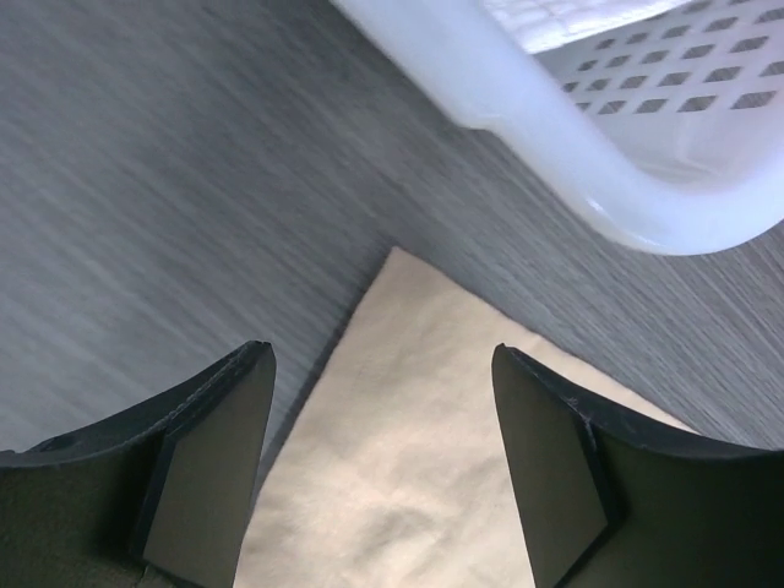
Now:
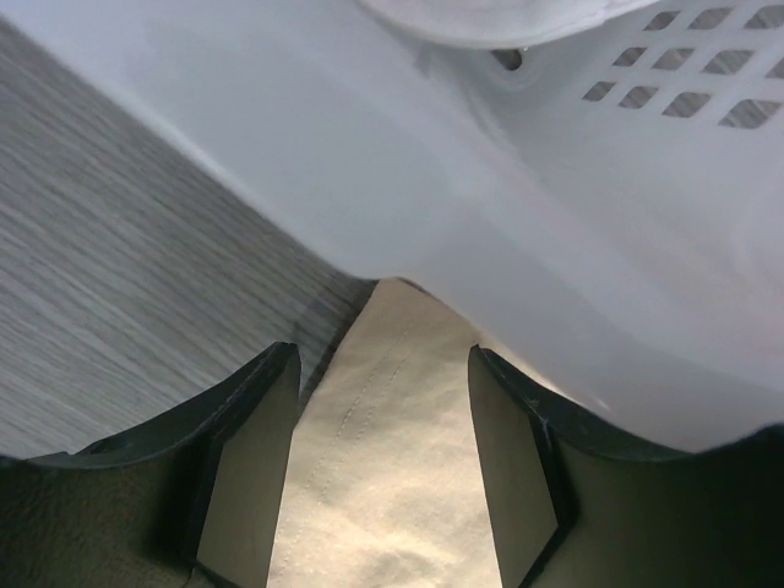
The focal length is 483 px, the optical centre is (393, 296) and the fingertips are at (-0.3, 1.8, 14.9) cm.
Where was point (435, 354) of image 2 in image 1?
[437, 314]
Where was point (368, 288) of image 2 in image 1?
[379, 261]
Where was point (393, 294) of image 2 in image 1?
[403, 261]
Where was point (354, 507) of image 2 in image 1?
[364, 463]
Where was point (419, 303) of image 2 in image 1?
[424, 270]
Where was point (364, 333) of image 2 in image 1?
[377, 297]
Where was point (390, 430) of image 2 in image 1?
[396, 386]
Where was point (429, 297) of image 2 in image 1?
[433, 266]
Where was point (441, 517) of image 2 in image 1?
[440, 471]
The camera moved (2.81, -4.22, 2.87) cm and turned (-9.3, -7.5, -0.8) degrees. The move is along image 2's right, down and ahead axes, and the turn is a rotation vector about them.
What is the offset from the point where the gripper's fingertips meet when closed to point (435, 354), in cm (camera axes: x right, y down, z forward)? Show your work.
Same point in image 1: (437, 314)
Lens distortion: small
Corrected for the turn = (437, 314) rotated by (9.3, 7.5, 0.8) degrees = (503, 236)
Shift in y = 236 - 354 = -118 px
Pixels from centre = 236 - 296 = -60 px
Depth = (focal length * move down - pixels from centre * move ahead) / shift = (483 * (-4.22) - (-60) * 2.87) / (-118) = (-2038.26 - (-172.2)) / (-118) = -1866.06 / (-118) = 15.8 cm
Right of the camera = (x - centre x) * depth / focal length = (435 - 393) * 15.8 / 483 = 1.4 cm
Down from the camera = (y - centre y) * depth / focal length = (354 - 296) * 15.8 / 483 = 1.9 cm
From the fingertips = (right, down, depth) - fingertips = (1.4, 1.9, 15.8) - (-0.3, 1.8, 14.9) = (1.7, 0.1, 0.9) cm
Is that point where the fingertips would close? yes
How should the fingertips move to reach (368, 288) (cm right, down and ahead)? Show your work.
Same point in image 1: (379, 261)
Lens distortion: small
Corrected for the turn = (379, 261) rotated by (9.3, 7.5, 0.8) degrees = (444, 180)
Shift in y = 180 - 288 = -108 px
Pixels from centre = 180 - 296 = -116 px
Depth = (focal length * move down - pixels from centre * move ahead) / shift = (483 * (-4.22) - (-116) * 2.87) / (-108) = (-2038.26 - (-332.92)) / (-108) = -1705.34 / (-108) = 15.8 cm
Right of the camera = (x - centre x) * depth / focal length = (368 - 393) * 15.8 / 483 = -0.8 cm
Down from the camera = (y - centre y) * depth / focal length = (288 - 296) * 15.8 / 483 = -0.3 cm
From the fingertips = (right, down, depth) - fingertips = (-0.8, -0.3, 15.8) - (-0.3, 1.8, 14.9) = (-0.5, -2.1, 0.9) cm
Is that point where the fingertips would close? no
